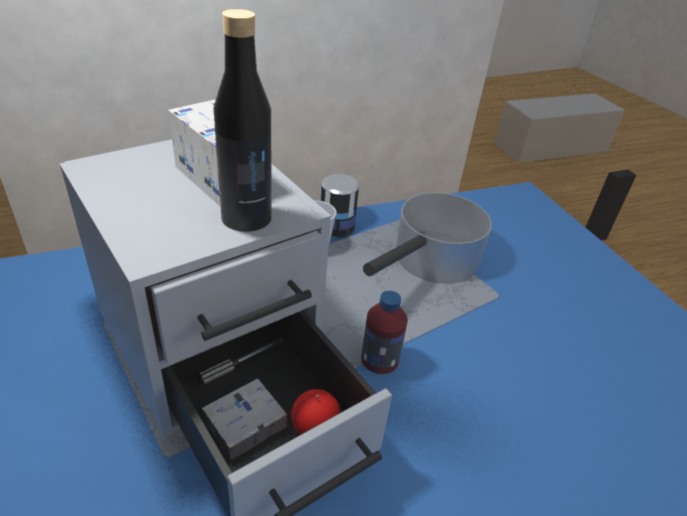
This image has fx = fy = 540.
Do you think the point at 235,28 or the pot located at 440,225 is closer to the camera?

the point at 235,28

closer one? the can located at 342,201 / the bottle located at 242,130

the bottle

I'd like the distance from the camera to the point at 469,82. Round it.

about 146 centimetres

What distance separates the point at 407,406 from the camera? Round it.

about 79 centimetres

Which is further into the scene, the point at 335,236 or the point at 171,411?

the point at 335,236

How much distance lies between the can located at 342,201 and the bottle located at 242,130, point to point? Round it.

about 50 centimetres

